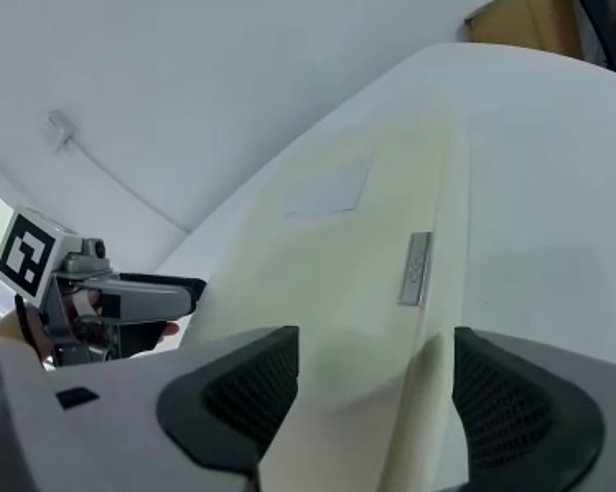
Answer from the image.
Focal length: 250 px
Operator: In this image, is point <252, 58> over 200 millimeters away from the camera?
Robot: yes
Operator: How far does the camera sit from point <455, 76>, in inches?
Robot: 10.3 inches
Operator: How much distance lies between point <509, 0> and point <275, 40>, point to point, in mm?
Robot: 729 millimeters
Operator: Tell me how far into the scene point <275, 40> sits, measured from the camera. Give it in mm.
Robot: 469 millimeters
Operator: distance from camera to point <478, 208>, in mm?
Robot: 159 millimeters
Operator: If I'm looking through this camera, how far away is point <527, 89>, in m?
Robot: 0.162 meters
